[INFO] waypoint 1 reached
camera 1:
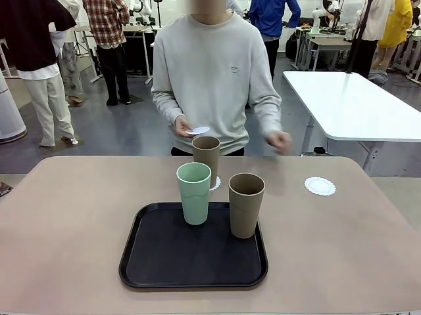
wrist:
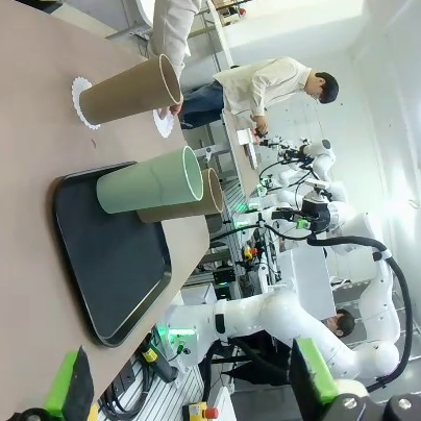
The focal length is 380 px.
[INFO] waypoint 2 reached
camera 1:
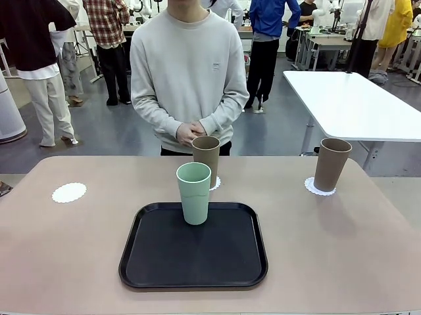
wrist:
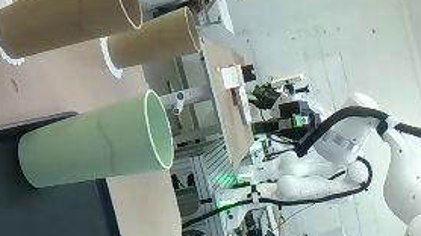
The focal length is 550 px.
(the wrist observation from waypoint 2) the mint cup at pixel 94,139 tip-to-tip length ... 17.1 cm.
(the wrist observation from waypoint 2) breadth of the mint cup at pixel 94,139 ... 7.0 cm.
